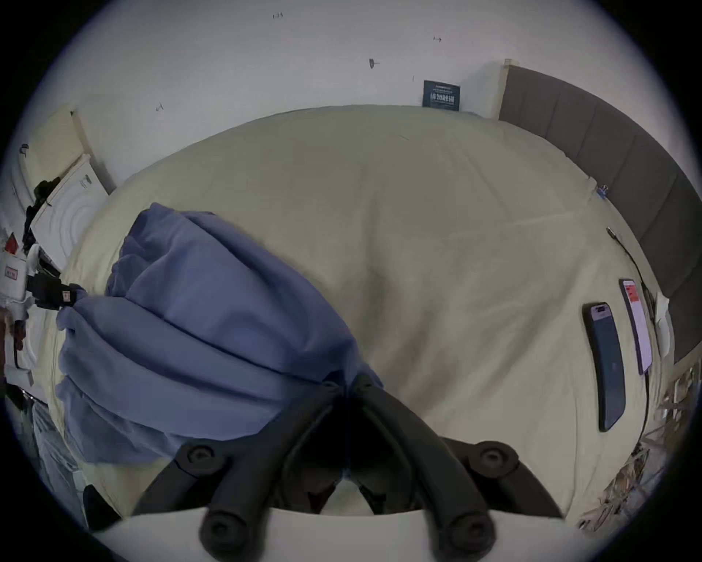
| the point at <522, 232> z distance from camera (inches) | 7 |
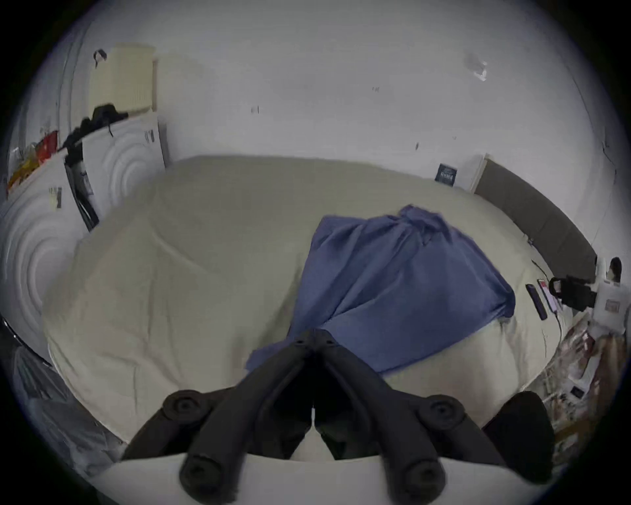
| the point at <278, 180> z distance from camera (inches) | 24 |
